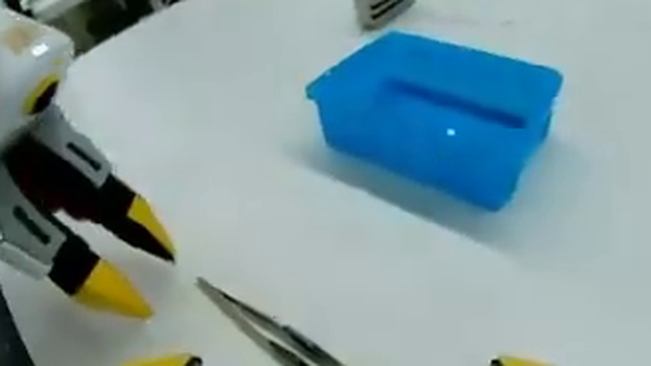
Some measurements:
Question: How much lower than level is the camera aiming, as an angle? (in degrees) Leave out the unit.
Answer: 42

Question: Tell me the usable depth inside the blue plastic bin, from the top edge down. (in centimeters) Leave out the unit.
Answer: 4.8

